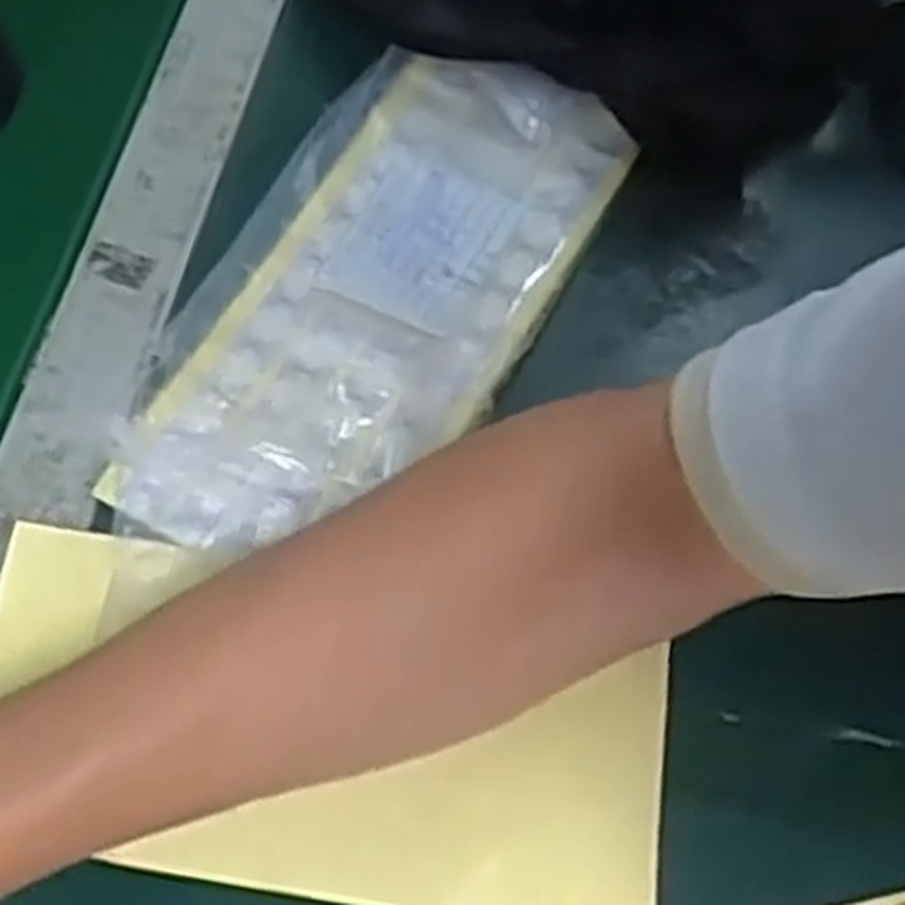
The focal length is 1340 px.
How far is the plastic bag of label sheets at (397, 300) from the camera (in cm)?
47.2
